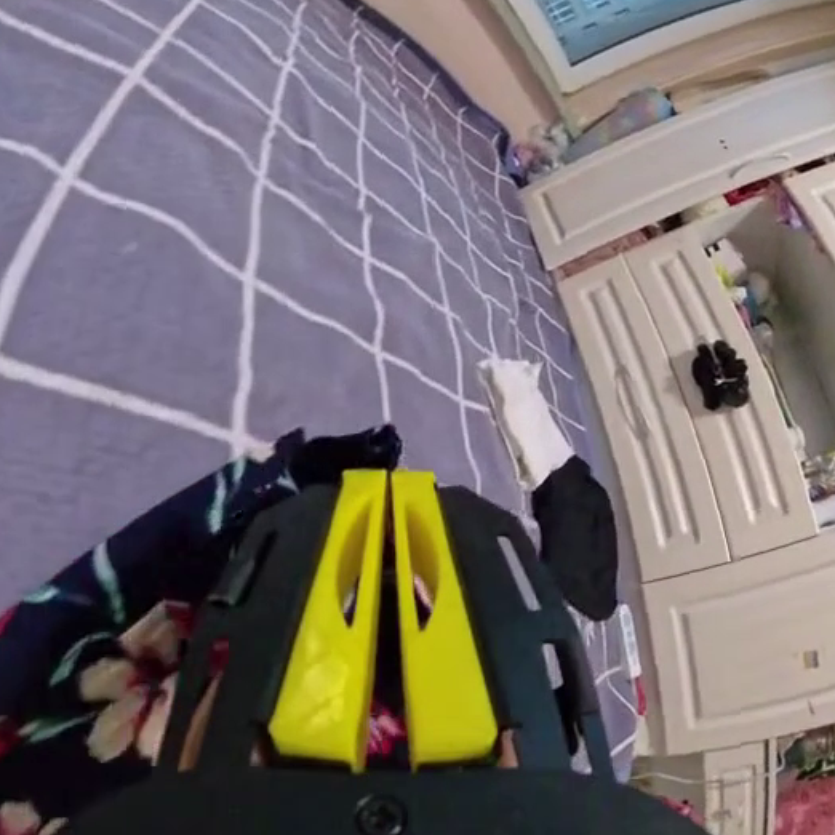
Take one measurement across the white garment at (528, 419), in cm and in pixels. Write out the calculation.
Real span ≈ 23.1 cm
Endpoints: (506, 360), (549, 476)
Span in the image = √((549 - 506)² + (476 - 360)²) = 124 px
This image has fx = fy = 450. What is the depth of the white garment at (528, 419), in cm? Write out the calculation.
Depth = focal length × real span / span in the image = 450 × 23.1 / 124 = 83.8 cm
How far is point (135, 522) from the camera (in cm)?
24.1
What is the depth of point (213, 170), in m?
0.37
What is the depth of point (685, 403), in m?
1.07
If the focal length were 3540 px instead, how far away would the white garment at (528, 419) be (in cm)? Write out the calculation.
Depth = focal length × real span / span in the image = 3540 × 23.1 / 124 = 659.5 cm
